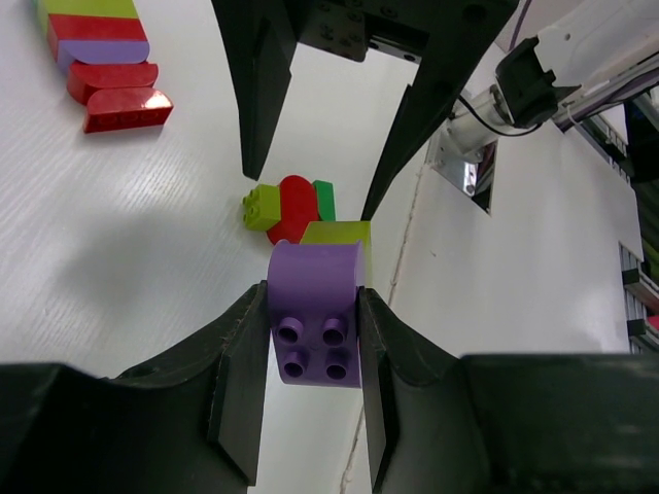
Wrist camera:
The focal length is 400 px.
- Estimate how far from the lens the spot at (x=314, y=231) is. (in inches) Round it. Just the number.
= 8
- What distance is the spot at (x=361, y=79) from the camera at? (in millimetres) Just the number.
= 511
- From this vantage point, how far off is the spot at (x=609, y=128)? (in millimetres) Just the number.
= 1004
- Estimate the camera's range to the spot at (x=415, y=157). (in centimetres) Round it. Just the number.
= 52
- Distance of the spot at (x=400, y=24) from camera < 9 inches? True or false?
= True.
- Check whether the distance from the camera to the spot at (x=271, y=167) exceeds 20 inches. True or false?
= False.
